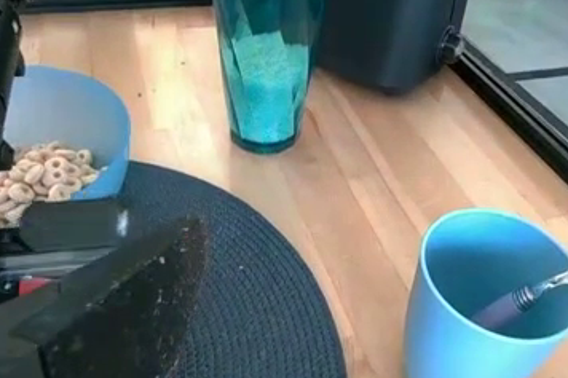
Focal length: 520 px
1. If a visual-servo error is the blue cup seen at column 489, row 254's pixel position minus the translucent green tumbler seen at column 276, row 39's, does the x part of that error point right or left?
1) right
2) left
1
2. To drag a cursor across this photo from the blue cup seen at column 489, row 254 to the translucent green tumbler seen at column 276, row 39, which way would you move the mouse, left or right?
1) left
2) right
1
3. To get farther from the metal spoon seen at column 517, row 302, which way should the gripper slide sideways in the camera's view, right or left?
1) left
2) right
1
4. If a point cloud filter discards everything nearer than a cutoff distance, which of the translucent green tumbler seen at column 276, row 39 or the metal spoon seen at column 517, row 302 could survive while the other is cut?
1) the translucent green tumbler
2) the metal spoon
1
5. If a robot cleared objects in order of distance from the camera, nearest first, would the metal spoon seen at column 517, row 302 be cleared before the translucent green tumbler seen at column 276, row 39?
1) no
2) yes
2
